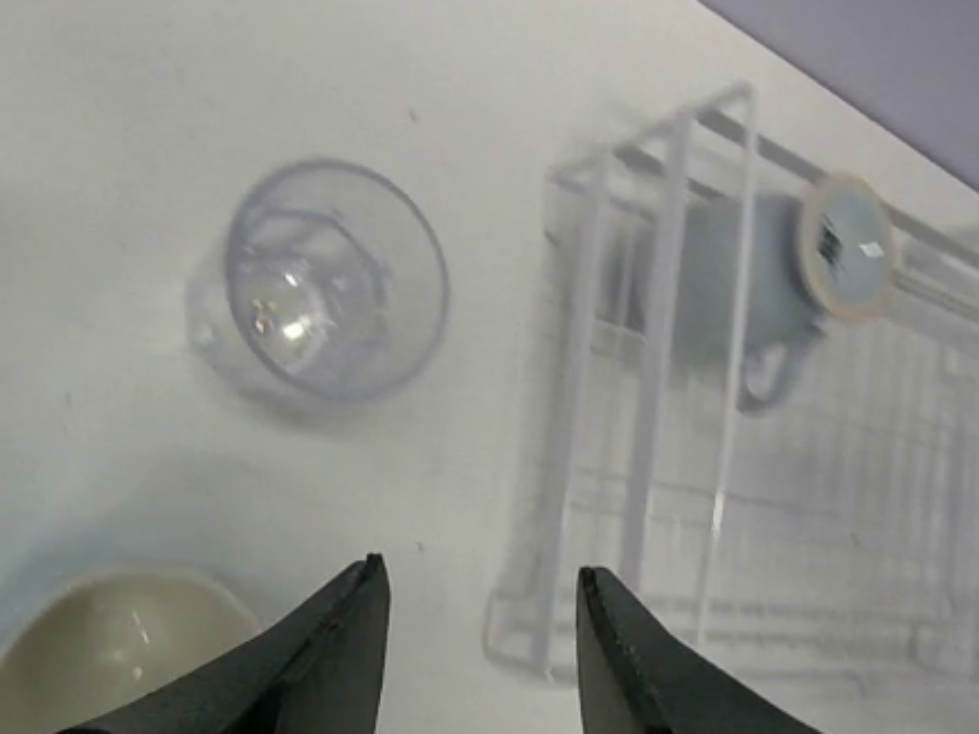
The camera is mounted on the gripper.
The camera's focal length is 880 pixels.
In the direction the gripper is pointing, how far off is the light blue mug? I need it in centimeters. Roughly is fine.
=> 24
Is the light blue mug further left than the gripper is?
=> No.
